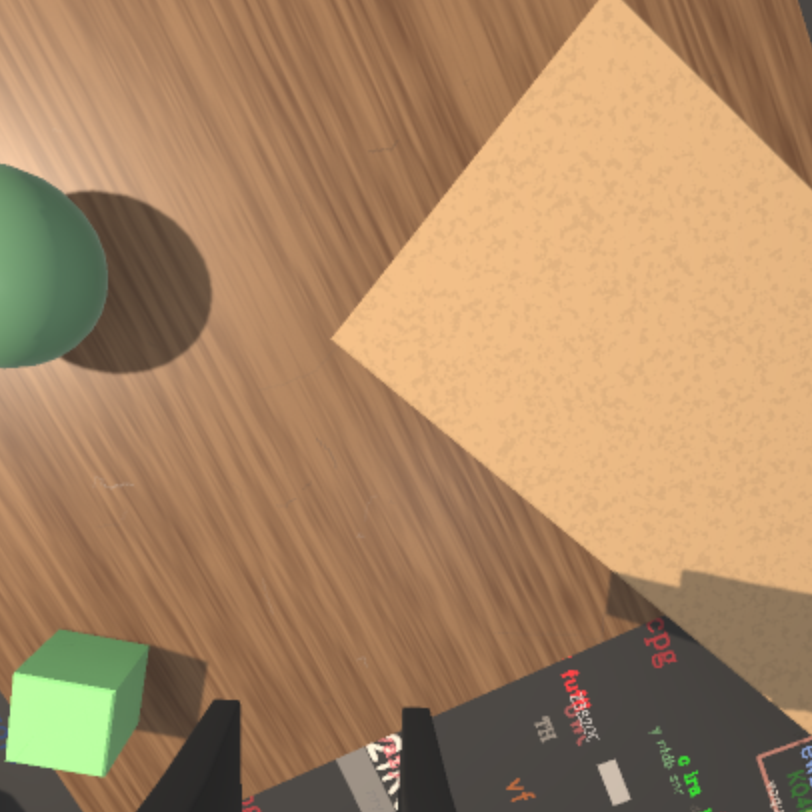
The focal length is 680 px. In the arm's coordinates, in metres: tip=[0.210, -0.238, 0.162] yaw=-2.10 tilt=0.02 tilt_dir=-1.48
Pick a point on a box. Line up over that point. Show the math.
Box: pixel (721, 393)
Spot straight below the gripper: (359, 515)
Error right in the picture ≈ 0.113 m
Error up in the picture ≈ 0.051 m
Picture right, in the arm's axes = (cos(yaw), sin(yaw)) = (cos(-2.10), sin(-2.10)) = (-0.505, -0.863)
Picture up, in the arm's axes = (-sin(yaw), cos(yaw)) = (0.863, -0.505)
Move = error right × picture right + error up × picture up = 0.113 × (-0.505, -0.863) + 0.051 × (0.863, -0.505) = (-0.013, -0.123) m
New position = tip + move = (0.210, -0.238) + (-0.013, -0.123) = (0.197, -0.361) m
Distance to move = √((-0.013)² + (-0.123)²) = 0.124 m
Lined up already (within 0.02 m)? 0.124 ≥ 0.02, so no
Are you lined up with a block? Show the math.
Block: pixel (77, 703)
Spot straight below the gripper: (359, 515)
Error right in the picture ≈ -0.089 m
Error up in the picture ≈ -0.058 m
Picture right, in the arm's axes = (cos(yaw), sin(yaw)) = (cos(-2.10), sin(-2.10)) = (-0.505, -0.863)
Picture up, in the arm's axes = (-sin(yaw), cos(yaw)) = (0.863, -0.505)
Move = error right × picture right + error up × picture up = -0.089 × (-0.505, -0.863) + (-0.058) × (0.863, -0.505) = (-0.005, 0.106) m
New position = tip + move = (0.210, -0.238) + (-0.005, 0.106) = (0.205, -0.132) m
Distance to move = √((-0.005)² + 0.106²) = 0.106 m
Lined up (within 0.02 m)? 0.106 ≥ 0.02, so no
